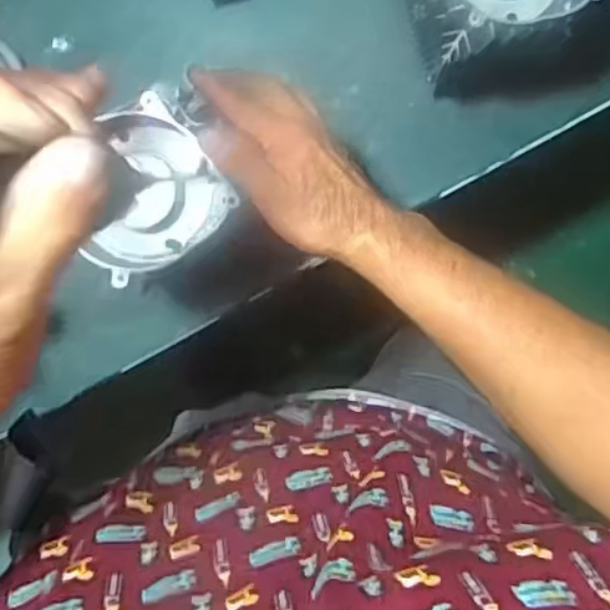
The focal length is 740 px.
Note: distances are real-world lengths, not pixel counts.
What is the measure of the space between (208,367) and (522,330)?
687 mm

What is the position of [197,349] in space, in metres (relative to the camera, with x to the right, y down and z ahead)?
(-0.139, 0.049, 1.043)

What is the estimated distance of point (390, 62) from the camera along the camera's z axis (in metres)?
0.71

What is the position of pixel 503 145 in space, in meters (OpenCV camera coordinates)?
(0.201, -0.163, 0.717)

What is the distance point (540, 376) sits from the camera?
0.40 m

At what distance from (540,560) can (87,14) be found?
2.169 feet

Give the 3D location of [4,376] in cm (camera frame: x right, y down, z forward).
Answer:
(-9.5, 2.0, 25.8)

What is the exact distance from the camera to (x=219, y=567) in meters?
0.32

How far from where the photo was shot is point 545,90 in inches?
27.42

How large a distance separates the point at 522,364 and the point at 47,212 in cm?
27.4

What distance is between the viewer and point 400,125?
28.26 inches

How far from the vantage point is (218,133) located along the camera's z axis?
48.7 centimetres

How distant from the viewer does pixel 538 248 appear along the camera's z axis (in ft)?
4.77

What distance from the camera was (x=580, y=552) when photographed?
0.27m

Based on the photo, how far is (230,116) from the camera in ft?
1.58
